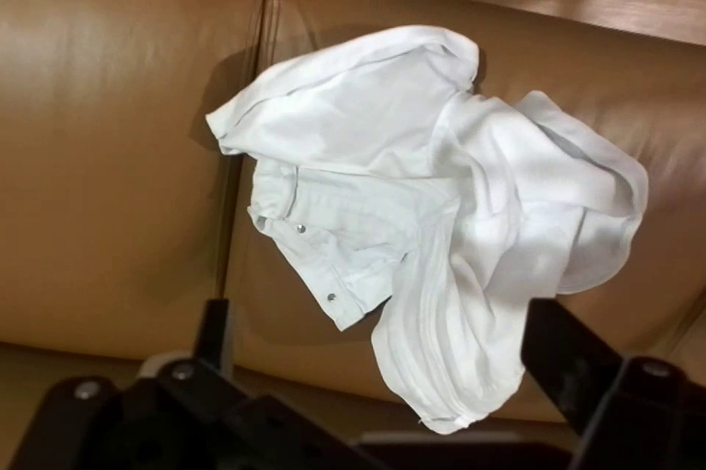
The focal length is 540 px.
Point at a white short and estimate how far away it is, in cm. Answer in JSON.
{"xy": [467, 176], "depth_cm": 37.7}
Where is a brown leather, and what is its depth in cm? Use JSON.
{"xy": [27, 184], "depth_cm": 59.2}
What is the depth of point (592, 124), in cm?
54.0
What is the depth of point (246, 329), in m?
0.711
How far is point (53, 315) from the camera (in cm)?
69.7
